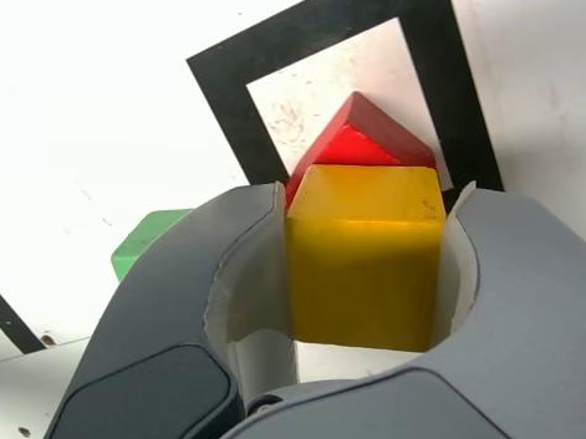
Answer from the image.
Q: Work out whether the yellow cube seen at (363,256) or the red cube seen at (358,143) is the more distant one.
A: The red cube, by depth.
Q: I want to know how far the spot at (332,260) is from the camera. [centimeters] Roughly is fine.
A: That's 12 centimeters.
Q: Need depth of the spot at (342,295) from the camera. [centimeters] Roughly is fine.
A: It's roughly 12 centimeters from the lens.
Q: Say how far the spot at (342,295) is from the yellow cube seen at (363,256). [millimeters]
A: The distance is about 12 millimeters.
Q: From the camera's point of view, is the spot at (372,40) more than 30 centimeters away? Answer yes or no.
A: No.
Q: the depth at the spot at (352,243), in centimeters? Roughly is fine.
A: Approximately 12 centimeters.
